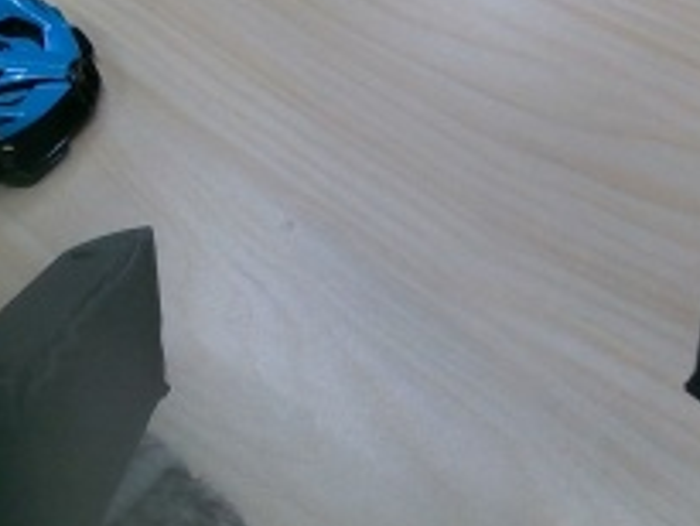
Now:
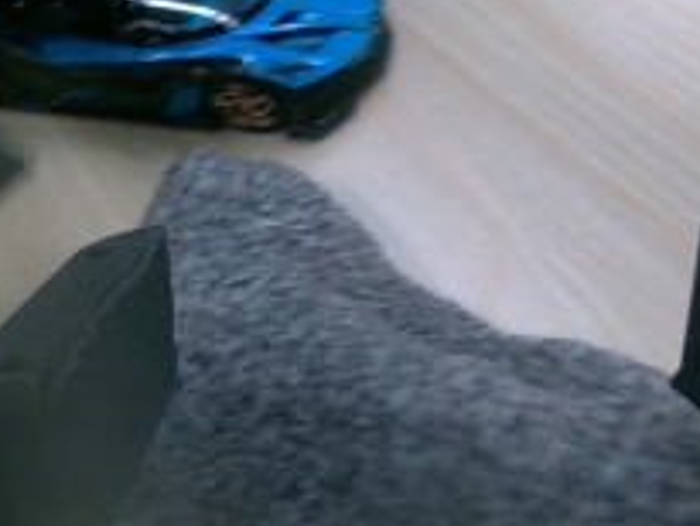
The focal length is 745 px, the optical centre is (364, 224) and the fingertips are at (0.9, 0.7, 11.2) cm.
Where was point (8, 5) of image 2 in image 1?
out of view
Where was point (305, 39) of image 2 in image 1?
[8, 94]
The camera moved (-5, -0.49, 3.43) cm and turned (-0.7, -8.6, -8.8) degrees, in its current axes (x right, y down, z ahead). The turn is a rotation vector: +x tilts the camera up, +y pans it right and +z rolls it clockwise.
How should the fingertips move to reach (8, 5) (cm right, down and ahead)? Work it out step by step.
Match in image 1: out of view, so can't triangulate
Estimated depth ≈ 21.1 cm
Right of the camera ≈ -10.2 cm
Down from the camera ≈ -6.3 cm
From the fingertips = (right, down, depth) - fingertips = (-10.2, -6.3, 21.1) - (0.9, 0.7, 11.2) = (-11.1, -7.0, 9.9) cm
If I closed now, would that point be between the fingertips? no
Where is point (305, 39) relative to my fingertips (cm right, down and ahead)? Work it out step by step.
Match in image 1: (8, 94)
Lens distortion: small
Corrected for the turn = (8, 94) rotated by (0.7, 8.6, 8.8) degrees = (159, 50)
Shift in x = 159 - 305 = -146 px
Pixels from centre = 159 - 364 = -205 px
Depth = (focal length * move right - pixels from centre * move ahead) / shift = (745 * (-5) - (-205) * 3.43) / (-146) = (-3725 - (-703.15)) / (-146) = -3021.85 / (-146) = 20.7 cm
Right of the camera = (x - centre x) * depth / focal length = (305 - 364) * 20.7 / 745 = -1.6 cm
Down from the camera = (y - centre y) * depth / focal length = (39 - 224) * 20.7 / 745 = -5.1 cm
From the fingertips = (right, down, depth) - fingertips = (-1.6, -5.1, 20.7) - (0.9, 0.7, 11.2) = (-2.5, -5.8, 9.5) cm
If I closed now, would that point be between the fingertips? no
